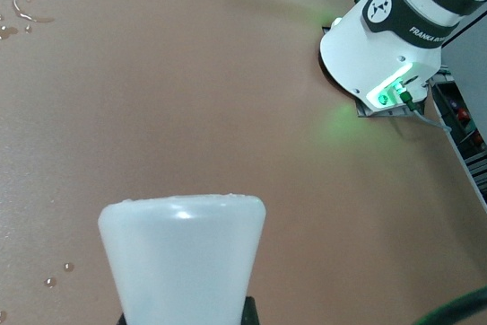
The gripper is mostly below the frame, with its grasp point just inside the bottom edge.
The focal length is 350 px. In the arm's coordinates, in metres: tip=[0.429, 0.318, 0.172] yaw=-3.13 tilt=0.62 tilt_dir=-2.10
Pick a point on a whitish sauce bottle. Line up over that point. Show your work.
Whitish sauce bottle: pixel (182, 285)
Going straight down, the gripper lands at: (191, 313)
Error right in the image ~ -0.016 m
Error up in the image ~ 0.007 m
Image right, in the arm's axes = (cos(yaw), sin(yaw)) = (cos(-3.13), sin(-3.13)) = (-1.000, -0.012)
Image up, in the arm's axes = (-sin(yaw), cos(yaw)) = (0.012, -1.000)
Move = error right * image right + error up * image up = -0.016 * (-1.000, -0.012) + 0.007 * (0.012, -1.000) = (0.016, -0.007) m
Target = tip + move = (0.429, 0.318) + (0.016, -0.007) = (0.445, 0.311) m
Distance to move = sqrt(0.016**2 + (-0.007)**2) = 0.017 m
Already lined up (within 0.02 m)? 0.017 < 0.02, so yes
